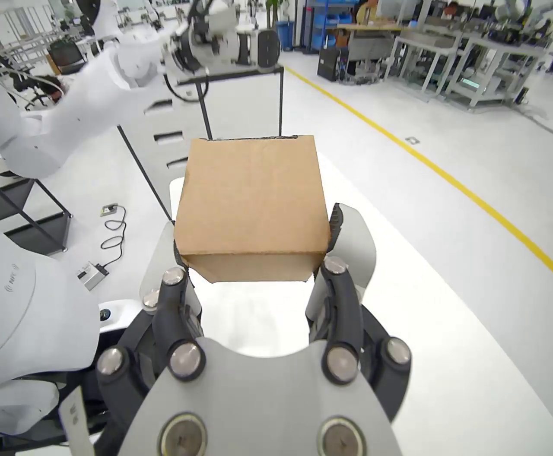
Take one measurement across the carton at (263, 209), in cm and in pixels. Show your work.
True size: about 7.8 cm
Opposite edges: (177, 213), (326, 207)
Size in pixels = sqrt((326 - 177)^2 + (213 - 207)^2) = 149 px
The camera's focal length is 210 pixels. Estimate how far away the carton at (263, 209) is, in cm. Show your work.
Distance = focal length * true size / size in pixels = 210 * 7.8 / 149 = 11.0 cm
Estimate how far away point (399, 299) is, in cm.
45.2
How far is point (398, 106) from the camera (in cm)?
265.2
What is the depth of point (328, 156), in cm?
196.0
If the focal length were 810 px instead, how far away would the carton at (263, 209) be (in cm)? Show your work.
Distance = focal length * true size / size in pixels = 810 * 7.8 / 149 = 42.4 cm
